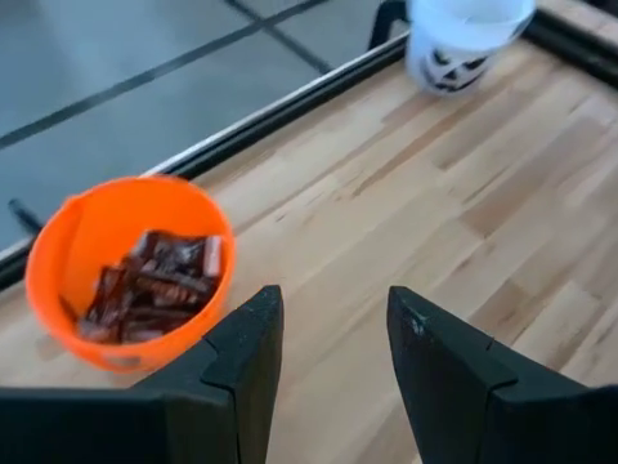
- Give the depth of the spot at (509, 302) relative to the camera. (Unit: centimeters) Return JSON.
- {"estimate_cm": 42.7}
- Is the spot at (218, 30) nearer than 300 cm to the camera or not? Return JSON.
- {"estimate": true}
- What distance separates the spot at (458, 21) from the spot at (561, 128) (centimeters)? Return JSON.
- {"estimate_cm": 21.5}
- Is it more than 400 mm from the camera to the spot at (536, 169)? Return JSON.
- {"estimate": true}
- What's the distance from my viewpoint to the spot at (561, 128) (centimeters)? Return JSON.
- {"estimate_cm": 57.6}
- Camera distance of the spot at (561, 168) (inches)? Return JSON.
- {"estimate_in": 21.0}
